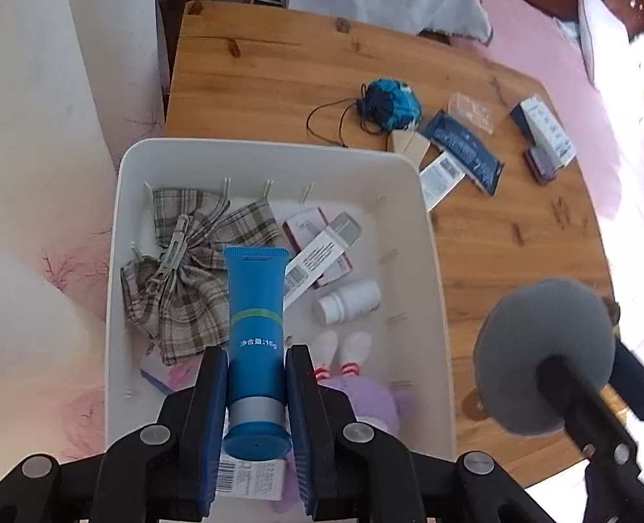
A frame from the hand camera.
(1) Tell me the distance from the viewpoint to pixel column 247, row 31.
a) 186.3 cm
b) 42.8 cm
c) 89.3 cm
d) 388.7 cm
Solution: b
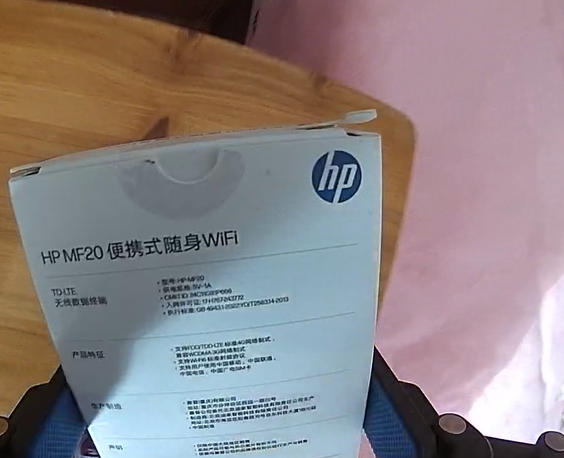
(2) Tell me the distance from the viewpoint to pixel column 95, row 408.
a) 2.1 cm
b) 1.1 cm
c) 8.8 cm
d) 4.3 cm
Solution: c
